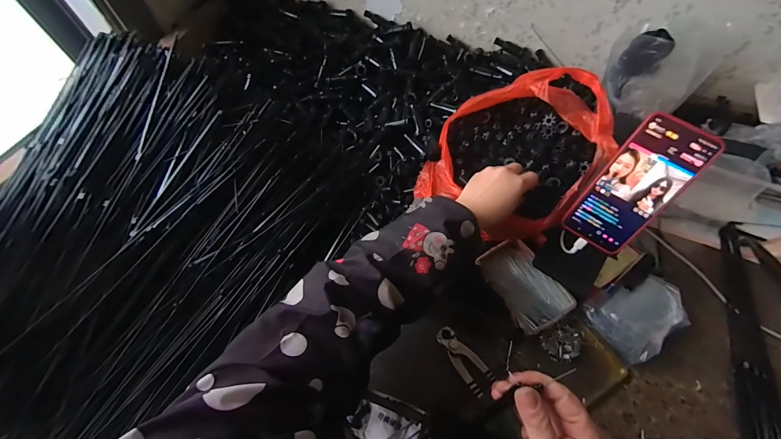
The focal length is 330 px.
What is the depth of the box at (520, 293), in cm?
48.3
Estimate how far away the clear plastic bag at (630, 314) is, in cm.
45.4
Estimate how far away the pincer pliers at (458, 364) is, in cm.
44.1
